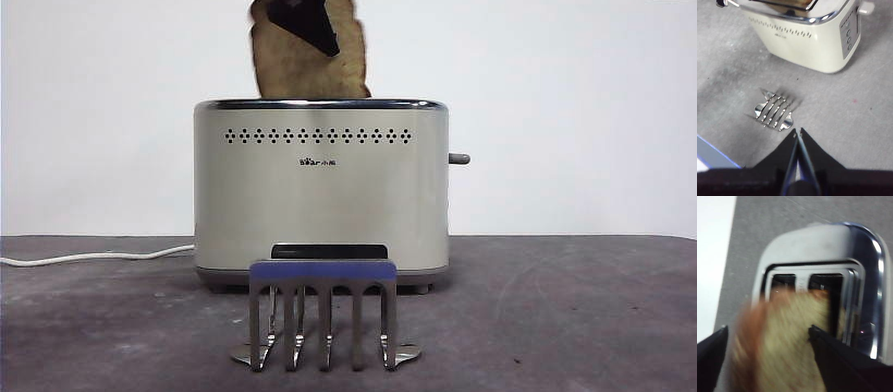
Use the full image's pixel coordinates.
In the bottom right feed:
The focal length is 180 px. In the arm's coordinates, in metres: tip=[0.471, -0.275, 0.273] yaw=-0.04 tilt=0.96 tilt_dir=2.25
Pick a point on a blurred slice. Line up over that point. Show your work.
Blurred slice: at (778, 343)
Where the gripper would land: (800, 335)
Offset right in the image ≈ -0.014 m
Offset up in the image ≈ -0.008 m
Image right, in the arm's axes = (cos(yaw), sin(yaw)) = (cos(-0.04), sin(-0.04)) = (0.999, -0.040)
Image up, in the arm's axes = (-sin(yaw), cos(yaw)) = (0.040, 0.999)
Move = offset right * image right + offset up * image up = -0.014 * (0.999, -0.040) + (-0.008) * (0.040, 0.999) = (-0.014, -0.007) m
Target = tip + move = (0.471, -0.275) + (-0.014, -0.007) = (0.457, -0.282) m
Length of the move = sqrt((-0.014)^2 + (-0.007)^2) = 0.016 m
Lined up before the move (within 0.02 m)? 0.016 < 0.02, so yes
